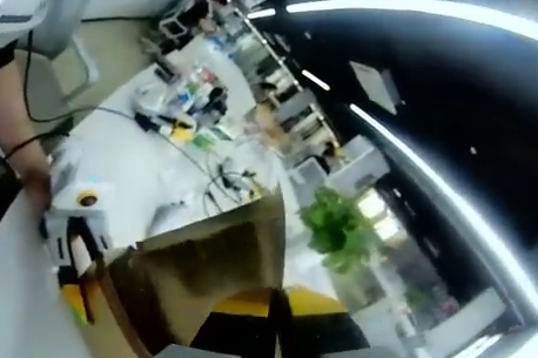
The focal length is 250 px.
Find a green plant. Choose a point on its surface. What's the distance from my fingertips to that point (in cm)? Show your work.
Where the fingertips would meet: at (296, 278), depth ≈ 12.8 cm
Green plant: at (341, 229), depth ≈ 83.4 cm
Forward = object depth - fingertip depth = 83.4 - 12.8 = 70.6 cm
Right of the fingertips ≈ 21.7 cm
Down from the fingertips ≈ 12.8 cm
Total distance = √(forward² + right² + down²) = √(70.6² + 21.7² + 12.8²) = 75.0 cm
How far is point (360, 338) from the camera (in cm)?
6.8
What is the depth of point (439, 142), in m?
3.252
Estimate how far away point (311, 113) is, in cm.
604.9
